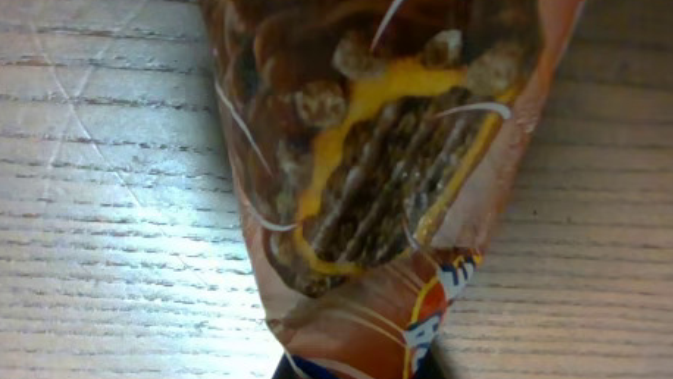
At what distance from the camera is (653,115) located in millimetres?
73

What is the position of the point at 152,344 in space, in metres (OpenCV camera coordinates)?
(-0.038, 0.032, 0.099)

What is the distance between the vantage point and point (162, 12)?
6.5 centimetres

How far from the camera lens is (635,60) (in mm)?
68

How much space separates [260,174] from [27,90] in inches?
1.56

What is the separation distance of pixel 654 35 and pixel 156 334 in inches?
4.00

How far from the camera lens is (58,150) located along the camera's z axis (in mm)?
76

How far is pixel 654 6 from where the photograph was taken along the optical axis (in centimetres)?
6.4

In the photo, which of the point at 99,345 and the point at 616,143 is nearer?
the point at 616,143

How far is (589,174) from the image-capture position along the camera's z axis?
0.079 m

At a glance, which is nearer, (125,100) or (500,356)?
(125,100)

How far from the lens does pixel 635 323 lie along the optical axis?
0.098 metres

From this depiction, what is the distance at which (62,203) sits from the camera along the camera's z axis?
0.081m

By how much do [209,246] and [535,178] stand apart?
0.058 m

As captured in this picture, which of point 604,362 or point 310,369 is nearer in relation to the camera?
point 310,369

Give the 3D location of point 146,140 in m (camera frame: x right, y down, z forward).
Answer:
(-0.030, -0.008, 0.075)

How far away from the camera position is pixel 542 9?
49mm

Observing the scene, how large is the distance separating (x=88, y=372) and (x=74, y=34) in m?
0.073

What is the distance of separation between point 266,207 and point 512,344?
0.220 ft

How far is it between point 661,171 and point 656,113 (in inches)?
0.45

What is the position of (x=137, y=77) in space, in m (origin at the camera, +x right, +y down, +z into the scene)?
(-0.029, -0.016, 0.069)
